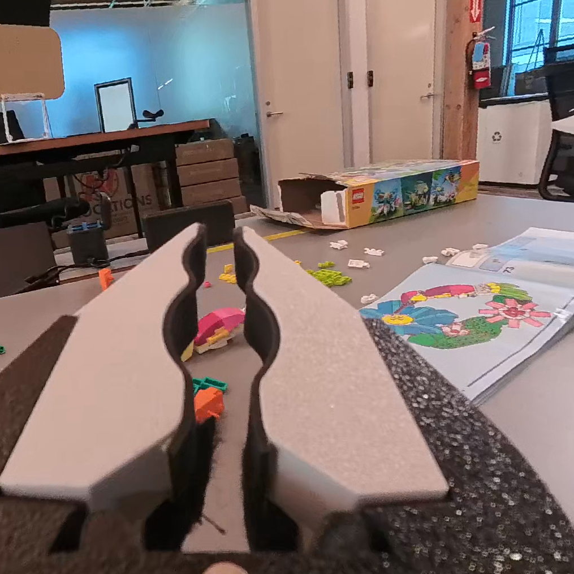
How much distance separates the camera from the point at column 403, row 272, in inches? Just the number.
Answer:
18.8
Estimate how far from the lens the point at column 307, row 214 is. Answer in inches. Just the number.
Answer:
30.8
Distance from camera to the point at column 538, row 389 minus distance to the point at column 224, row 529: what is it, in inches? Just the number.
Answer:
3.5
